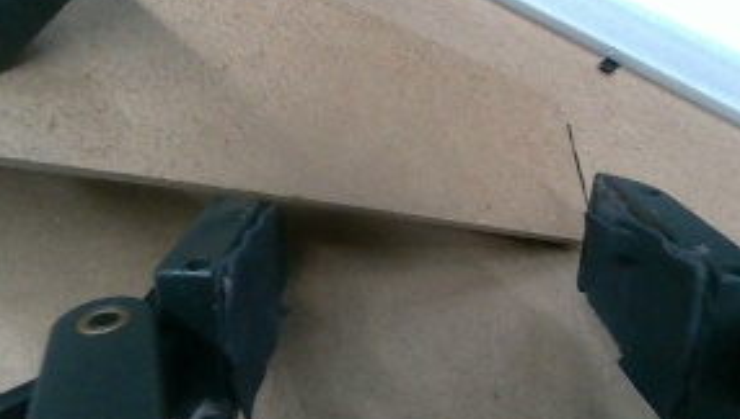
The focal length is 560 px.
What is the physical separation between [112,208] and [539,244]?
8.1 cm

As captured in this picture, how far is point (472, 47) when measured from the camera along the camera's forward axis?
0.159 m

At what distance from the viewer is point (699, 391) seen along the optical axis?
2.72 inches

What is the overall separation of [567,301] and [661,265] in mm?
28

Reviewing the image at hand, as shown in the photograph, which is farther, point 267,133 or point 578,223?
point 578,223

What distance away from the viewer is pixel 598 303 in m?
0.091

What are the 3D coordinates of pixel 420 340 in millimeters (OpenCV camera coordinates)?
(10, 25, 110)

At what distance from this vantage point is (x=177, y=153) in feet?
0.247

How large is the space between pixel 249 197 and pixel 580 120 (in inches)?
3.97

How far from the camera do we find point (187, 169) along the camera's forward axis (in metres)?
0.075

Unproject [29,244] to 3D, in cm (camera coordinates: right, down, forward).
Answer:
(-6.3, 0.6, 10.4)

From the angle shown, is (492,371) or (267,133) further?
(492,371)

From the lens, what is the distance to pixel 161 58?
0.080m

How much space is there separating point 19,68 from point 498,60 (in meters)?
0.120

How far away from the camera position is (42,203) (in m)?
0.113

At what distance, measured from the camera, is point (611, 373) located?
0.320 ft

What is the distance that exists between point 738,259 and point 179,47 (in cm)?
8.0

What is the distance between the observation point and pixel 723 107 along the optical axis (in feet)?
0.496

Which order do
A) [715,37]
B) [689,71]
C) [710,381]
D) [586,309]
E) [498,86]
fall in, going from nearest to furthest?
1. [710,381]
2. [586,309]
3. [498,86]
4. [689,71]
5. [715,37]

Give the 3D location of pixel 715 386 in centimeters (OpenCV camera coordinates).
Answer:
(4.2, 2.2, 6.8)

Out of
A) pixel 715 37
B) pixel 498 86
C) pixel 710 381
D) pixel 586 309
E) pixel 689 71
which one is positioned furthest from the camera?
pixel 715 37

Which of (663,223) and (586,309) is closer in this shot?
(663,223)

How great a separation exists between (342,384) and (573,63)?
0.366ft
